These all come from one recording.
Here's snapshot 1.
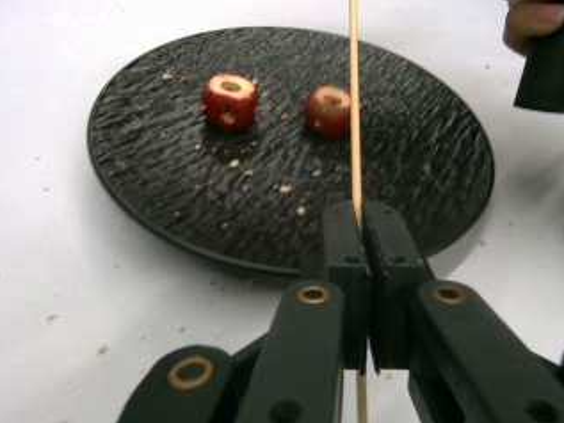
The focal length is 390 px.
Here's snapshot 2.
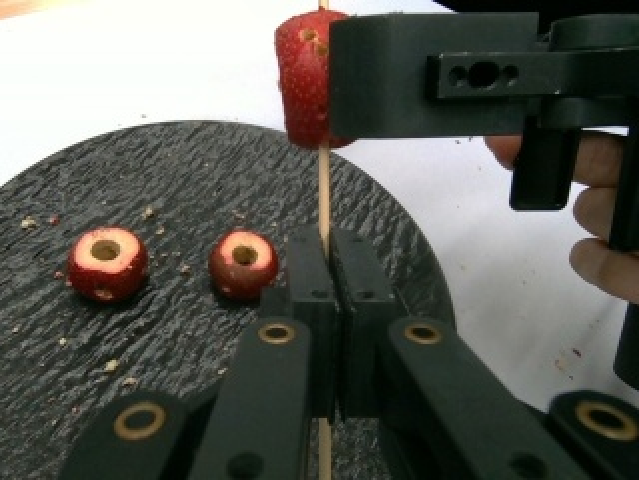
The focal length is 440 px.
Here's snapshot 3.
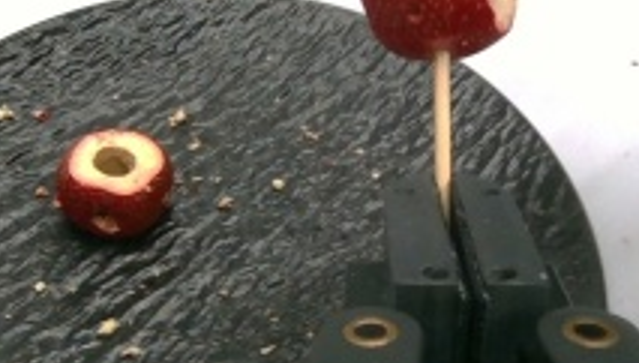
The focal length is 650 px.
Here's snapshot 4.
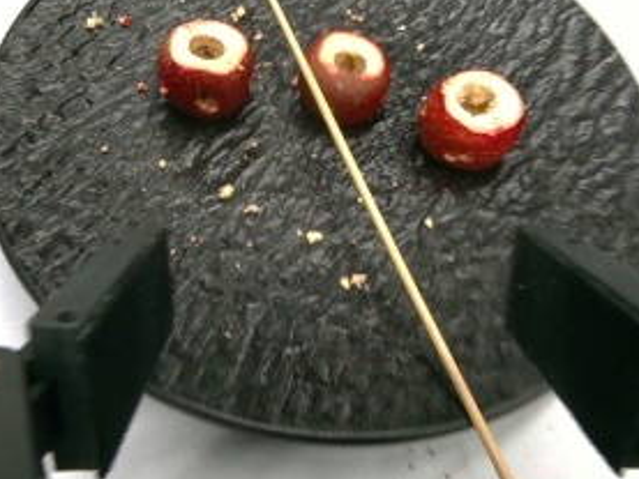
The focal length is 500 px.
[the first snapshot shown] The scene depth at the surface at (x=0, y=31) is 0.286 meters.
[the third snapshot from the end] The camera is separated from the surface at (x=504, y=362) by 0.202 meters.
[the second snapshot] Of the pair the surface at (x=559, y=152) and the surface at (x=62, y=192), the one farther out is the surface at (x=62, y=192).
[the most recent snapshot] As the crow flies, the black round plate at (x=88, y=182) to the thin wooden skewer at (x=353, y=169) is 0.078 meters.
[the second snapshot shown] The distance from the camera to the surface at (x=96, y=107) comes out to 0.262 meters.
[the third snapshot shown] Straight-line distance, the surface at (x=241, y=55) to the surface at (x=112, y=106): 0.049 meters.
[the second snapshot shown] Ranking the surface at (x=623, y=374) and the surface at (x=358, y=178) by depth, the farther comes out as the surface at (x=358, y=178).
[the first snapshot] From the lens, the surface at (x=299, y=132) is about 0.219 meters away.
